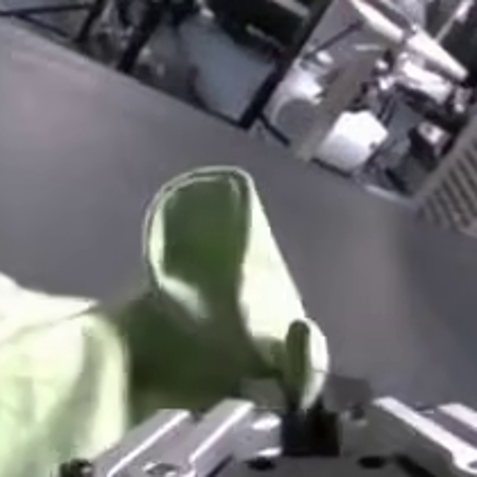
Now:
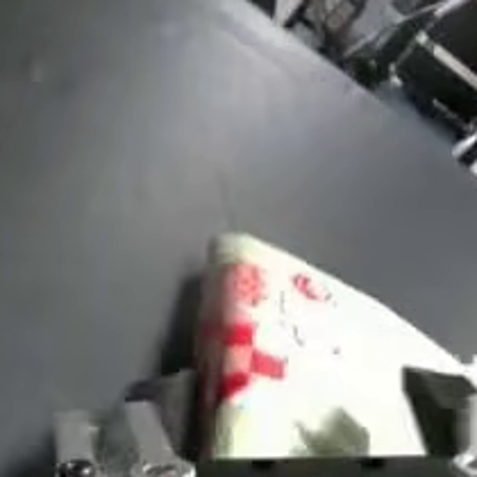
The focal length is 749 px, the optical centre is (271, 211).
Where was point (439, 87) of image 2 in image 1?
[251, 12]
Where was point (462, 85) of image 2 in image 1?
[272, 6]
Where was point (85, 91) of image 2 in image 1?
out of view
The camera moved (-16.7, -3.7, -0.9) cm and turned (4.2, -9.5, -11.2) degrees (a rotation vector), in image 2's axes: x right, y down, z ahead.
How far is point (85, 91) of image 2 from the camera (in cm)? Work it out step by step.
In image 1: out of view, so can't triangulate
Depth ≈ 34.8 cm
